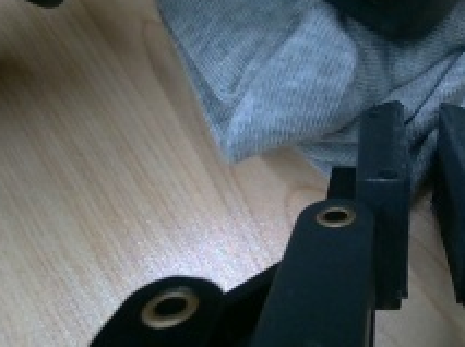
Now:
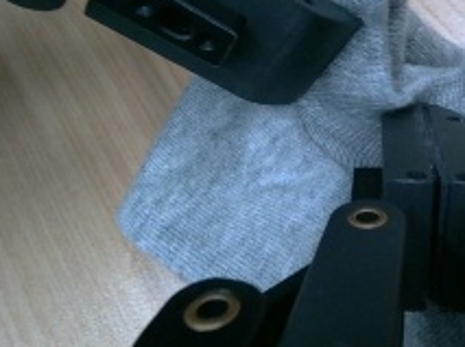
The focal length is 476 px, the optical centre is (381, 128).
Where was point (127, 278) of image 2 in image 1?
[45, 188]
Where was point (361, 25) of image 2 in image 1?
moved
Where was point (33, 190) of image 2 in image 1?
out of view
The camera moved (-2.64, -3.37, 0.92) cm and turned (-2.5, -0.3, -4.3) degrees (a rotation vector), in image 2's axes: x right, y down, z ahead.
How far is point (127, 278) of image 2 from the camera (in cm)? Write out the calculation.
Match in image 1: (45, 188)
Lens distortion: small
With the camera's turn undone = (45, 188) rotated by (2.5, 0.3, 4.3) degrees = (47, 142)
Disparity in y = 142 − 278 = -136 px
Pixels from centre = 142 − 128 = 14 px
Depth = (focal length × move down − pixels from centre × move ahead) / disparity = (476 × (-3.37) − 14 × 0.92) / (-136) = (-1604.12 − 12.88) / (-136) = -1617 / (-136) = 11.9 cm
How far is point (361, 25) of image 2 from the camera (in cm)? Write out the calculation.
Match in image 1: it moved, so can't triangulate
Depth ≈ 8.6 cm
